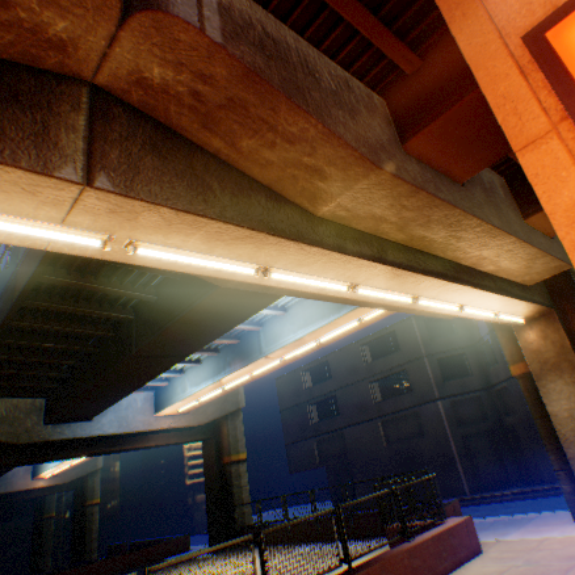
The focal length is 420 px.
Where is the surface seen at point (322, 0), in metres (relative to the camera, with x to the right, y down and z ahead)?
(0.52, -4.23, 5.82)

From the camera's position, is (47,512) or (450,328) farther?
(47,512)

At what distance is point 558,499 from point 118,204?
22640mm

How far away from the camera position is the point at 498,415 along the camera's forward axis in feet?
91.1

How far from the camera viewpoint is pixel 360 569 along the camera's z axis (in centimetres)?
965

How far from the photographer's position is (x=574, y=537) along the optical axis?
1142 cm

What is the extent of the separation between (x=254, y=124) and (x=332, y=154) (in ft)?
3.90

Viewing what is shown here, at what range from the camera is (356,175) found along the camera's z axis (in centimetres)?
620

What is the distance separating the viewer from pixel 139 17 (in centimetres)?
449

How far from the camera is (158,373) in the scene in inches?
694

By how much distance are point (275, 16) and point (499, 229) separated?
20.1 ft

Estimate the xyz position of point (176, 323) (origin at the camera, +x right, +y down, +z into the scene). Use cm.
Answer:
(-322, 99, 1292)

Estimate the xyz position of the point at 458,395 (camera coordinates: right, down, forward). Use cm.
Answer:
(1182, 729, 2852)

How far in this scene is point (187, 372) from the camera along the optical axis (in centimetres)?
2322

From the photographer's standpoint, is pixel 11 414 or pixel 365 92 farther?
pixel 11 414

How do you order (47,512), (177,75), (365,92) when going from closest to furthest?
1. (177,75)
2. (365,92)
3. (47,512)

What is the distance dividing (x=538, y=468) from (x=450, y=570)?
16298 mm

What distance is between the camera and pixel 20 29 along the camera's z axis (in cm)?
429

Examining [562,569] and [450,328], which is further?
[450,328]

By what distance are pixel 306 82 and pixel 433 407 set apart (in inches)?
1077

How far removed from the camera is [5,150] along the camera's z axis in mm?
4213

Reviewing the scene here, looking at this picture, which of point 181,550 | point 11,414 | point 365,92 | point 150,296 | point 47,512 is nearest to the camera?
point 365,92

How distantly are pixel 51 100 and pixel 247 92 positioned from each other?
7.12 feet
